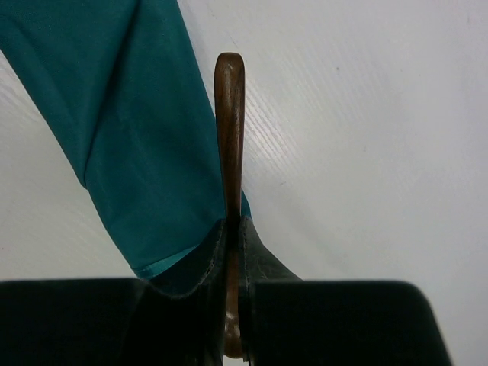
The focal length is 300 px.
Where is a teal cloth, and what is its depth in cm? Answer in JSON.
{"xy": [107, 68], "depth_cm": 14.8}
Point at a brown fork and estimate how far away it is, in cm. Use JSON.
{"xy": [229, 91], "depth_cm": 11.2}
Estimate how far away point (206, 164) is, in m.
0.177
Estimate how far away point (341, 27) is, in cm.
18.3
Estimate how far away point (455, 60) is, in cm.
21.3
